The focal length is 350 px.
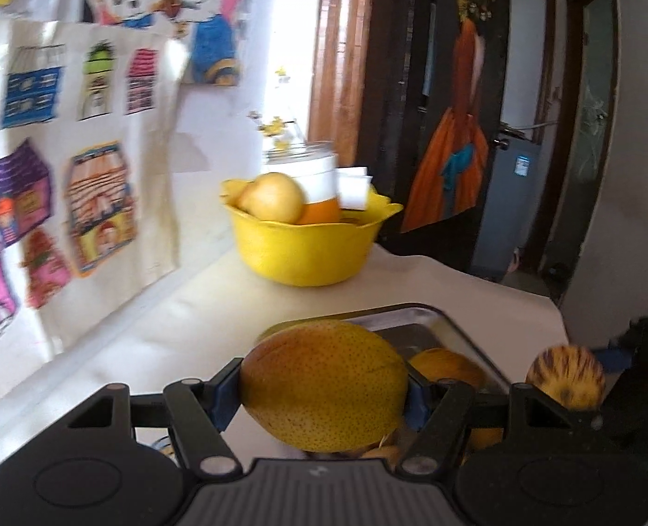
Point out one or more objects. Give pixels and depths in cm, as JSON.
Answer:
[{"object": "speckled yellow-orange pear", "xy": [324, 385], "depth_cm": 10.6}]

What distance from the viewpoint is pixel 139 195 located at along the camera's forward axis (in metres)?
0.289

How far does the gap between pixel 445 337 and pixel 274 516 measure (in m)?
0.320

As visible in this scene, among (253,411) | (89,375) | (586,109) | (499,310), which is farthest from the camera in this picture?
(586,109)

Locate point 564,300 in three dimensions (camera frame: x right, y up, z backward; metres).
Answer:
(1.147, -0.162, -1.340)

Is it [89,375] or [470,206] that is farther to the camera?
[470,206]

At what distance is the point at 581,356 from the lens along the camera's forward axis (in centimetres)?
14.9

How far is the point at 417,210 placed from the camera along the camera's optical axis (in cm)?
86.8

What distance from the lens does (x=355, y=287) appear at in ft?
1.378

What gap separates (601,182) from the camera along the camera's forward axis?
1120 mm

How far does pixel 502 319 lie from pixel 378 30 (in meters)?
0.474

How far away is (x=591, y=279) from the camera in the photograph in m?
1.128

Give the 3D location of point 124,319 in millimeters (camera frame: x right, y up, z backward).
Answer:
(-200, -55, -300)

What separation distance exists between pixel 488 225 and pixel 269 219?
159.1 cm

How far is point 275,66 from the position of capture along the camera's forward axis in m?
0.439

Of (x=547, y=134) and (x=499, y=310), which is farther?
(x=547, y=134)

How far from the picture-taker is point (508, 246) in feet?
5.693

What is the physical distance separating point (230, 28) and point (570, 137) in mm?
2201
